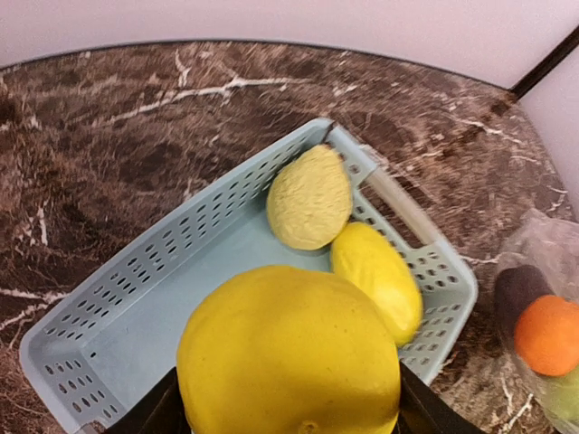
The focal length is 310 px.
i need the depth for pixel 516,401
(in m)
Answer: About 0.288m.
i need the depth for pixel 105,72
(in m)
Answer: About 0.314m.
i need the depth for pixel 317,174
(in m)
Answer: About 0.237m.
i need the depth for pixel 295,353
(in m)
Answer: About 0.069m.
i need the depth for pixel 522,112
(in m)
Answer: About 0.594m.
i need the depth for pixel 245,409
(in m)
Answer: About 0.063m.
